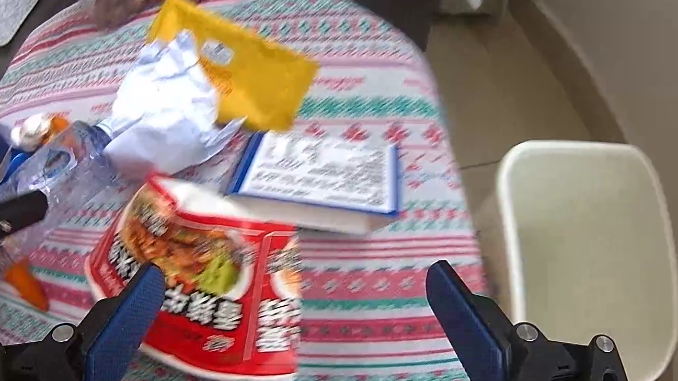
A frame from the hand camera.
If you slide a sheet of paper down over the printed photo from its top edge, which of the crushed red instant-noodle cup or the blue-edged booklet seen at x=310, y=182 gets hidden first?
A. the blue-edged booklet B. the crushed red instant-noodle cup
-> A
To move the crushed red instant-noodle cup toward the frame edge it is already nearest, should the wrist yaw left or right?
A. left B. right
-> B
Starting a slow upward pan at the bottom of the picture, which would a viewer see before the other: the blue-edged booklet or the crushed red instant-noodle cup?
A. the crushed red instant-noodle cup B. the blue-edged booklet
-> A
